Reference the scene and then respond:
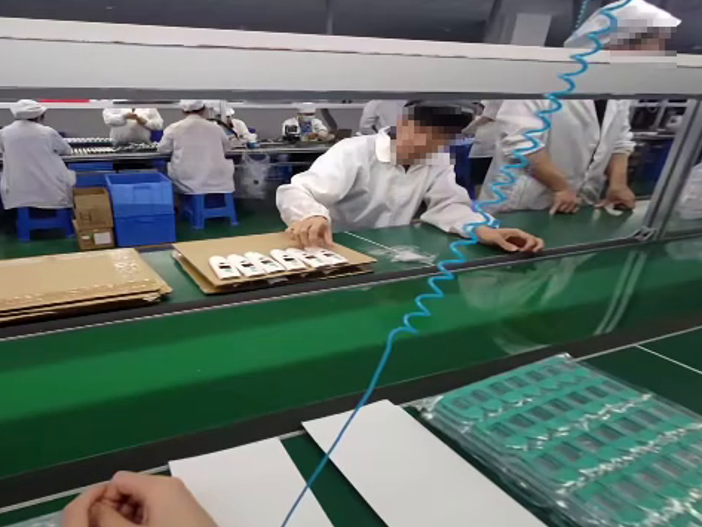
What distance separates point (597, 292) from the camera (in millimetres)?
2301

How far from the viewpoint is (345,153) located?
132.8cm

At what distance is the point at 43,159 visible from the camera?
290.0 cm

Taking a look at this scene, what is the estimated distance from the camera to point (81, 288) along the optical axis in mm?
762

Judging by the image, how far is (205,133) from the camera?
3194mm

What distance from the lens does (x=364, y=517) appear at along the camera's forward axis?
420 millimetres

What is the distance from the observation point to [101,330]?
0.73 metres

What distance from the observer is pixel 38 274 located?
0.80 meters

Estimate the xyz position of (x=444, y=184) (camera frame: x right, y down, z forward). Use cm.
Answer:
(28.4, -33.7, 156.4)

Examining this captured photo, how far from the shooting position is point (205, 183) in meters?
3.49

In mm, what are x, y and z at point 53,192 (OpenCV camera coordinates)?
(-2228, -705, 3062)
